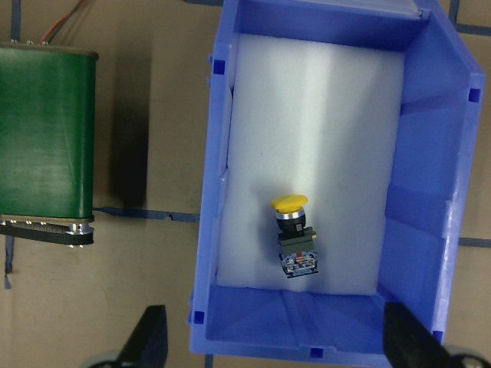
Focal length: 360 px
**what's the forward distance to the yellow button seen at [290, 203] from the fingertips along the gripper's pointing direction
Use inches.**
About 7.3 in, forward only.

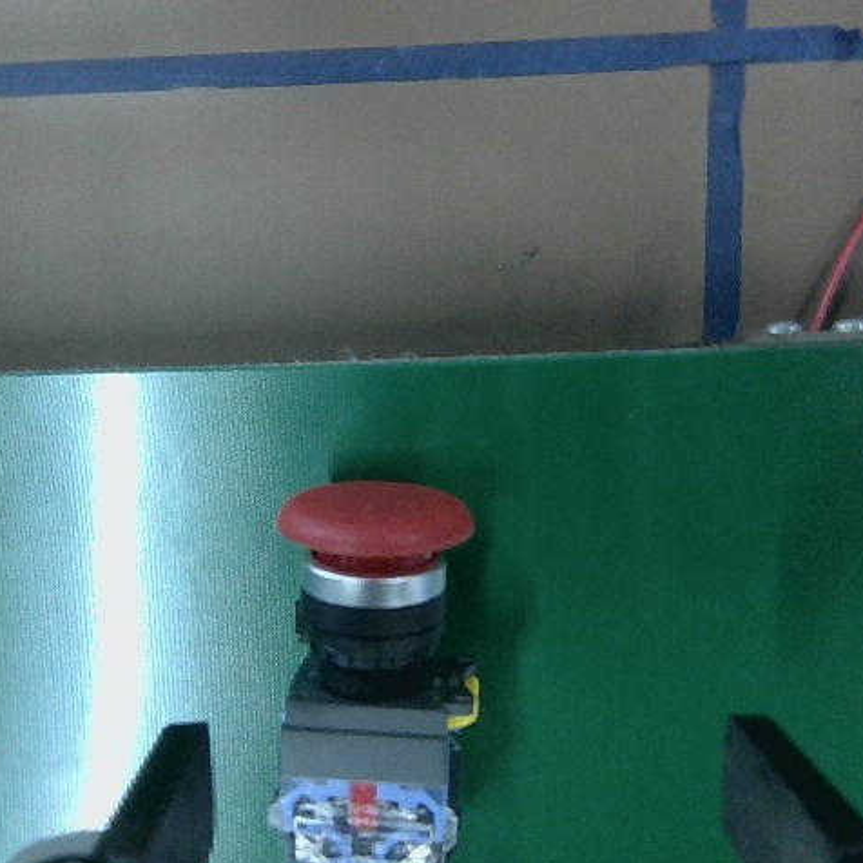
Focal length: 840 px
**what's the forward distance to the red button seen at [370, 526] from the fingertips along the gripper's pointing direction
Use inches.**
About 0.5 in, forward only.

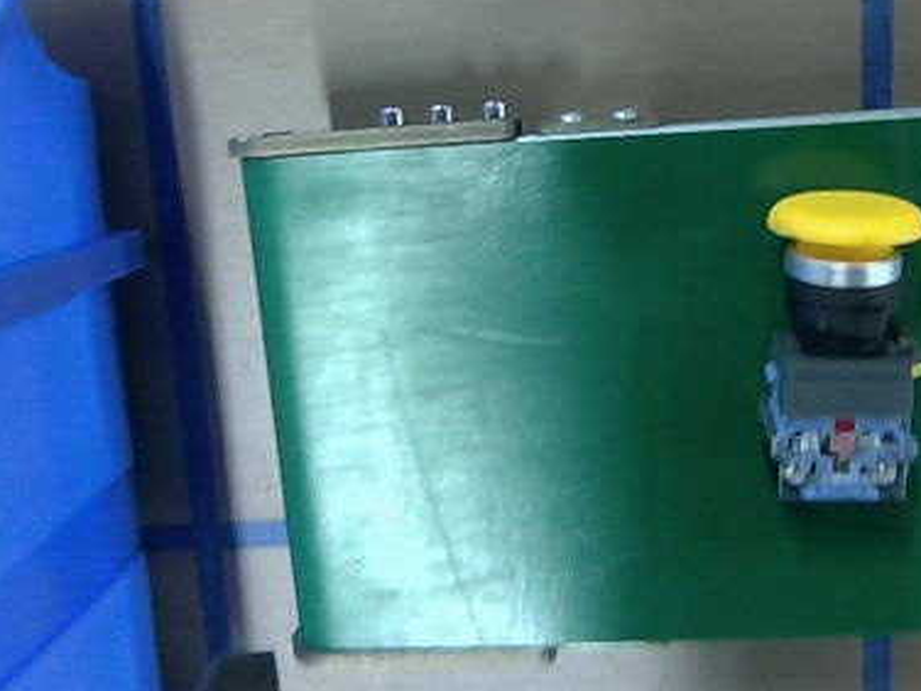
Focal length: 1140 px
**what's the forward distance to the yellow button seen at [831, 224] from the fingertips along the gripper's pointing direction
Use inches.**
About 5.7 in, forward only.

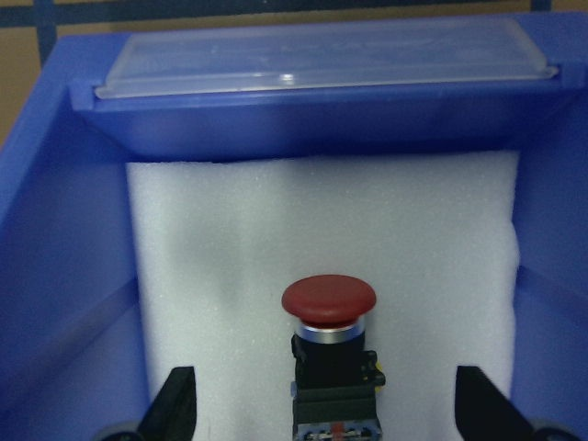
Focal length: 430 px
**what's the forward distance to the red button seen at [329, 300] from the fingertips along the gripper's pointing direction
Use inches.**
About 0.3 in, forward only.

